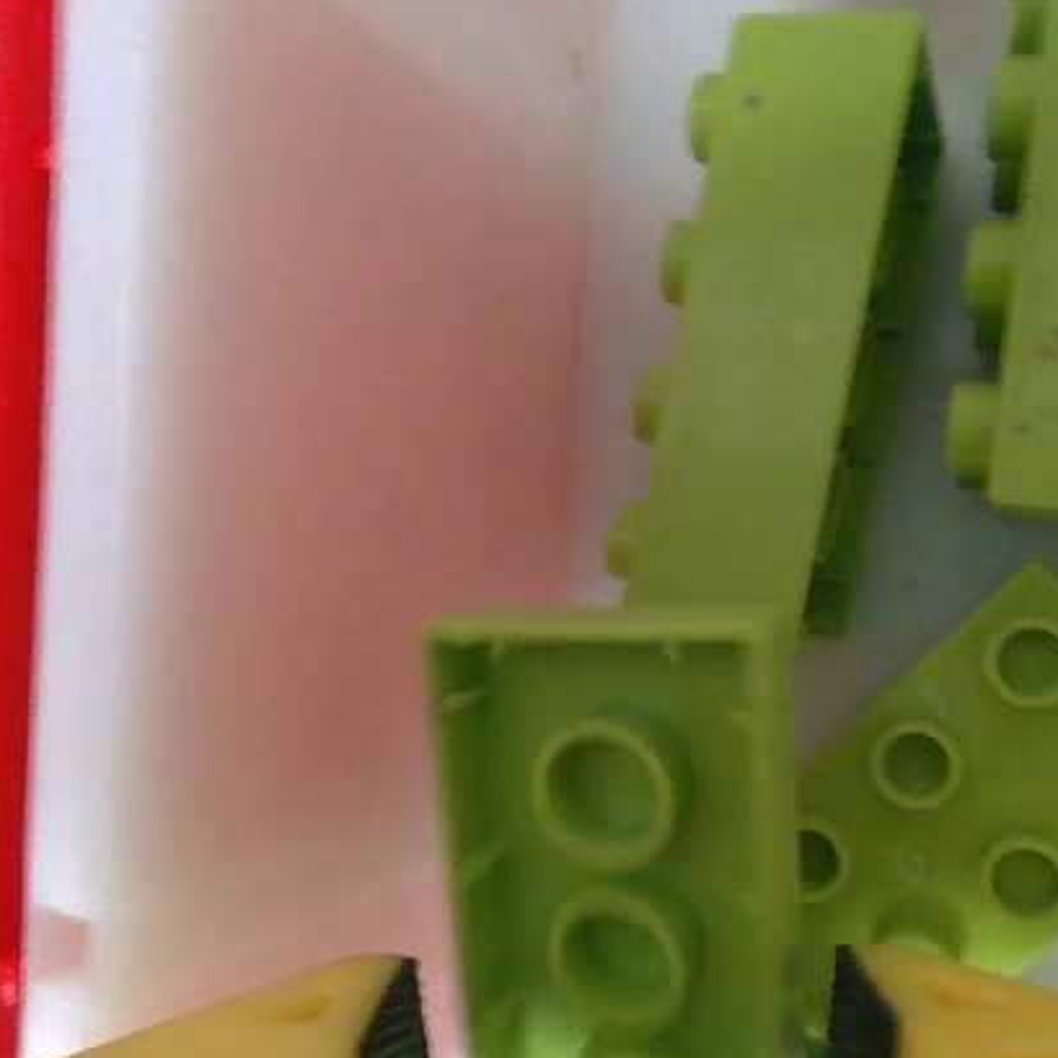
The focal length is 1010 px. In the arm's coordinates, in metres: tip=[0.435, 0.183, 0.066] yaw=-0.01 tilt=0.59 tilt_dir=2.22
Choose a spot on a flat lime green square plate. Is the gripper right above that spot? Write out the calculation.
Flat lime green square plate: at (1025, 769)
Where the gripper would land: (628, 997)
Error right in the picture: about 0.035 m
Error up in the picture: about 0.018 m
Picture right, in the arm's axes = (cos(yaw), sin(yaw)) = (cos(-0.01), sin(-0.01)) = (1.000, -0.010)
Picture up, in the arm's axes = (-sin(yaw), cos(yaw)) = (0.010, 1.000)
Move = error right * picture right + error up * picture up = 0.035 * (1.000, -0.010) + 0.018 * (0.010, 1.000) = (0.035, 0.018) m
New position = tip + move = (0.435, 0.183) + (0.035, 0.018) = (0.470, 0.201) m
Distance to move = sqrt(0.035^2 + 0.018^2) = 0.039 m
Lined up (within 0.02 m)? 0.039 >= 0.02, so no
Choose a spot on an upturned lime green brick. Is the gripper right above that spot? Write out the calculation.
Upturned lime green brick: at (609, 896)
Where the gripper would land: (628, 997)
Error right in the picture: about 0.000 m
Error up in the picture: about 0.011 m
Picture right, in the arm's axes = (cos(yaw), sin(yaw)) = (cos(-0.01), sin(-0.01)) = (1.000, -0.010)
Picture up, in the arm's axes = (-sin(yaw), cos(yaw)) = (0.010, 1.000)
Move = error right * picture right + error up * picture up = 0.000 * (1.000, -0.010) + 0.011 * (0.010, 1.000) = (0.000, 0.011) m
New position = tip + move = (0.435, 0.183) + (0.000, 0.011) = (0.435, 0.194) m
Distance to move = sqrt(0.000^2 + 0.011^2) = 0.011 m
Lined up (within 0.02 m)? 0.011 < 0.02, so yes
